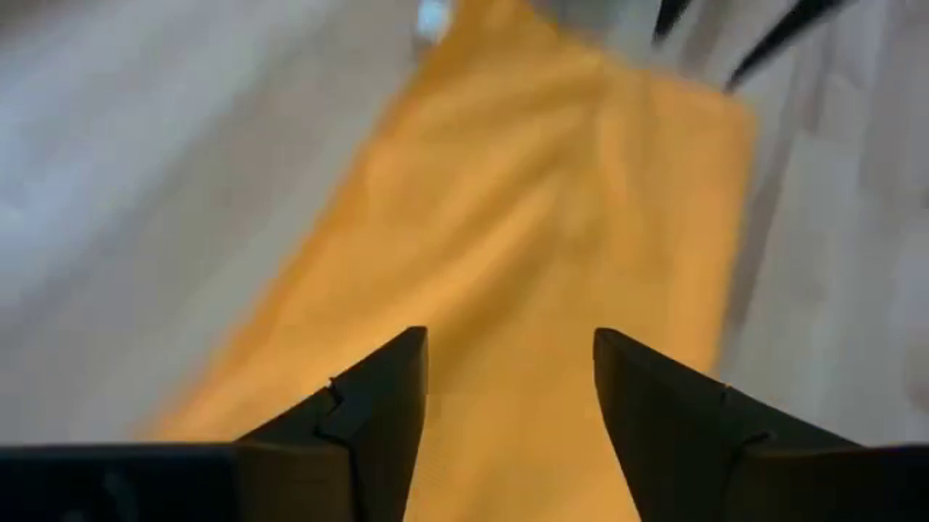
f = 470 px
1. How much reach is still needed along the approach axis to get level with the cloth at x=527, y=225, in centimetres?
11.6 cm
2. How far is the cloth at x=527, y=225 displaced sideways from the gripper fingers, in centimetres?
1.7 cm right
